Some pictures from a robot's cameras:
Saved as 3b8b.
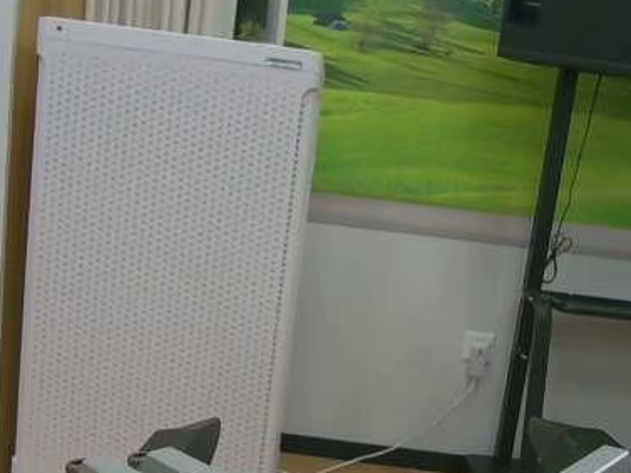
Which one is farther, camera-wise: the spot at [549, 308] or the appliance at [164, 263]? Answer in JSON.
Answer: {"value": "spot at [549, 308]"}
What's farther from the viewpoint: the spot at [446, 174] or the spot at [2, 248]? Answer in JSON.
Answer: {"value": "spot at [446, 174]"}
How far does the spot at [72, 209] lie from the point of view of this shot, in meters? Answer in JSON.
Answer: {"value_m": 1.34}
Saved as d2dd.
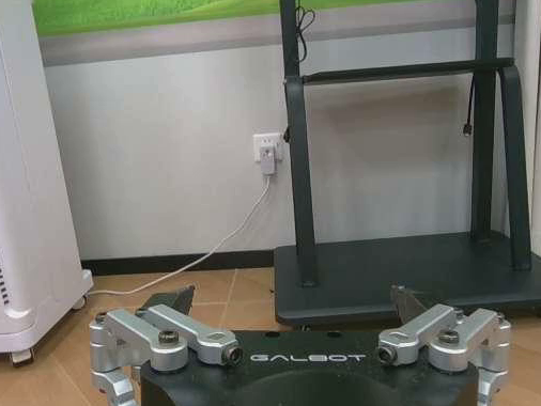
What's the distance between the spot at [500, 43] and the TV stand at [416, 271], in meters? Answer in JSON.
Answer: {"value_m": 0.71}
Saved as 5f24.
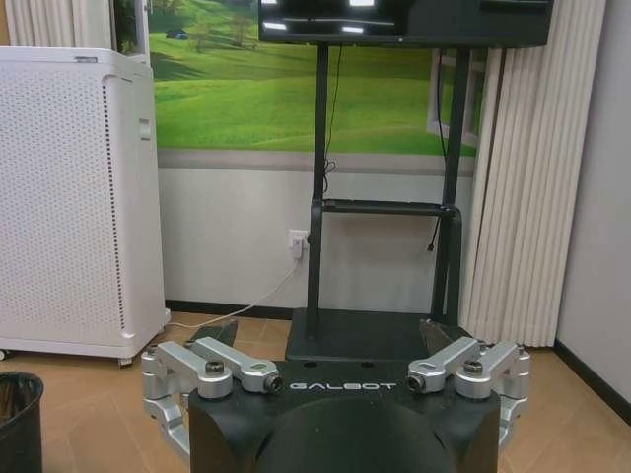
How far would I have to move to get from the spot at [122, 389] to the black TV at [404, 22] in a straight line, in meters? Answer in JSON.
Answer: {"value_m": 1.53}
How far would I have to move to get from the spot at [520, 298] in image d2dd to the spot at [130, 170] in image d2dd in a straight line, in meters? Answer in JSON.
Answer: {"value_m": 1.11}
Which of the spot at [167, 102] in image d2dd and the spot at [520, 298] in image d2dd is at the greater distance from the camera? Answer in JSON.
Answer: {"value": "spot at [167, 102] in image d2dd"}
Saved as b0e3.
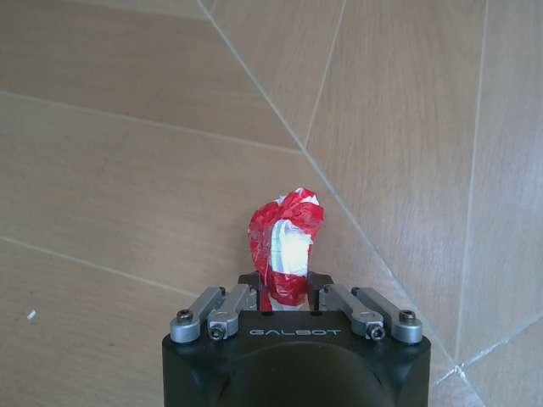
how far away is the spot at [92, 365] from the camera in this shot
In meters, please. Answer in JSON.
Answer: {"value_m": 0.24}
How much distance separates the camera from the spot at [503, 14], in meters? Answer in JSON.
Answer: {"value_m": 0.32}
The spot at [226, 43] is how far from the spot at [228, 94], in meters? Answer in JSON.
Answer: {"value_m": 0.07}
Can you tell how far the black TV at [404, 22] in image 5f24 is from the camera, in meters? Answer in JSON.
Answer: {"value_m": 1.26}
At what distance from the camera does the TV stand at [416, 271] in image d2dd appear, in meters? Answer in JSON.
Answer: {"value_m": 1.05}
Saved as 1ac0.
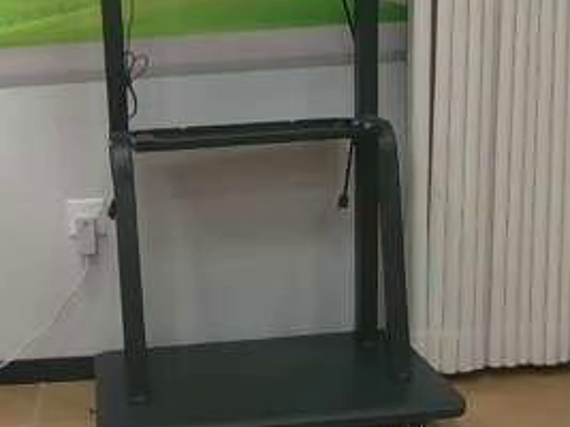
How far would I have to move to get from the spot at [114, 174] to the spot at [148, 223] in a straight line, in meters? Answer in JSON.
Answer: {"value_m": 0.31}
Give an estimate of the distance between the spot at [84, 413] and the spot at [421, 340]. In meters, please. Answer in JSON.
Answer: {"value_m": 0.75}
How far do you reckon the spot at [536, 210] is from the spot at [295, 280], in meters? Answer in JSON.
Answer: {"value_m": 0.53}
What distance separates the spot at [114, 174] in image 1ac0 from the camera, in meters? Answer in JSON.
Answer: {"value_m": 1.58}
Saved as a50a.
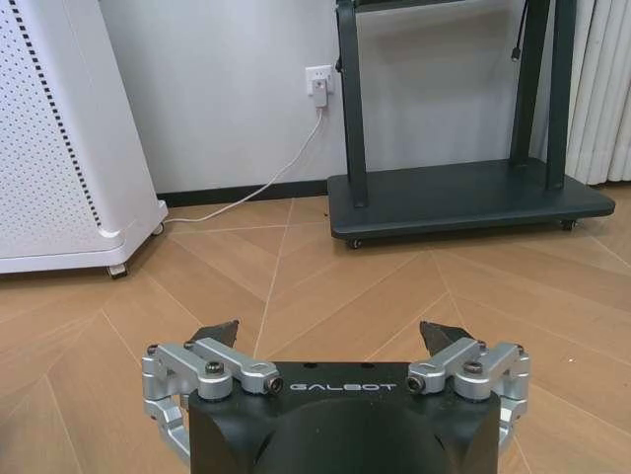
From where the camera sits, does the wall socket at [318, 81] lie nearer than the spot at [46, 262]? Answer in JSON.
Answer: {"value": false}
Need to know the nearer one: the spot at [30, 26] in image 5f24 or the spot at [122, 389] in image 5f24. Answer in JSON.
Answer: {"value": "spot at [122, 389] in image 5f24"}
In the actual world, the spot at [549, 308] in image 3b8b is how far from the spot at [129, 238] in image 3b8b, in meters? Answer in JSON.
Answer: {"value_m": 1.00}
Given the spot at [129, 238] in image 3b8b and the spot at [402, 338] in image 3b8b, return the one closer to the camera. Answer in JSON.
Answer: {"value": "spot at [129, 238] in image 3b8b"}
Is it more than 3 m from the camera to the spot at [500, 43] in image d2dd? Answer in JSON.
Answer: {"value": false}
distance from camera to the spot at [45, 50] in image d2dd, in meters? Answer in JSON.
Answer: {"value_m": 1.23}
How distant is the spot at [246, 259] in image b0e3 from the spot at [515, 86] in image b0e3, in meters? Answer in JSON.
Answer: {"value_m": 0.28}
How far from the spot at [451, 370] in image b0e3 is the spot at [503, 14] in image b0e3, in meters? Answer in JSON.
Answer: {"value_m": 0.33}
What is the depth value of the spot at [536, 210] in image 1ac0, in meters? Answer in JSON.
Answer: {"value_m": 1.86}
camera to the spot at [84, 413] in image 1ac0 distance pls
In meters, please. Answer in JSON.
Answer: {"value_m": 1.74}
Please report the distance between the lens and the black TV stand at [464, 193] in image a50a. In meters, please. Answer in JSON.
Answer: {"value_m": 1.07}
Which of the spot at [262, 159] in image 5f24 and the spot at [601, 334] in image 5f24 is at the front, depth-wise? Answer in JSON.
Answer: {"value": "spot at [601, 334] in image 5f24"}
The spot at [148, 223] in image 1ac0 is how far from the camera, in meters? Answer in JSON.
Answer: {"value_m": 1.87}
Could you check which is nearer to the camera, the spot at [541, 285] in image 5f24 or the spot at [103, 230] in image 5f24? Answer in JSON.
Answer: {"value": "spot at [103, 230] in image 5f24"}
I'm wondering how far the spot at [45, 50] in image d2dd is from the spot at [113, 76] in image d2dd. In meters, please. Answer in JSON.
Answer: {"value_m": 0.21}
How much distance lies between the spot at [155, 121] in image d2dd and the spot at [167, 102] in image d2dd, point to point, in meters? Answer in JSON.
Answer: {"value_m": 0.07}
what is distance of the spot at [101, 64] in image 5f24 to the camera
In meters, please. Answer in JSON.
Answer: {"value_m": 1.12}
